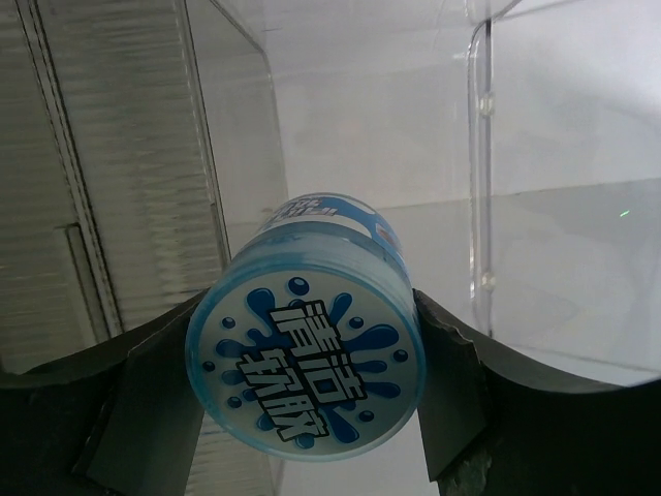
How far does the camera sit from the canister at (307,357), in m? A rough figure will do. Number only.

0.12

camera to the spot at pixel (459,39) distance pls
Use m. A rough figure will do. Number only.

0.36

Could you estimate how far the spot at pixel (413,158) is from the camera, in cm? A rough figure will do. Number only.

39

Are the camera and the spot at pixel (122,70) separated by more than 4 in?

yep

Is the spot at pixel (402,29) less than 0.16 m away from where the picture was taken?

nope

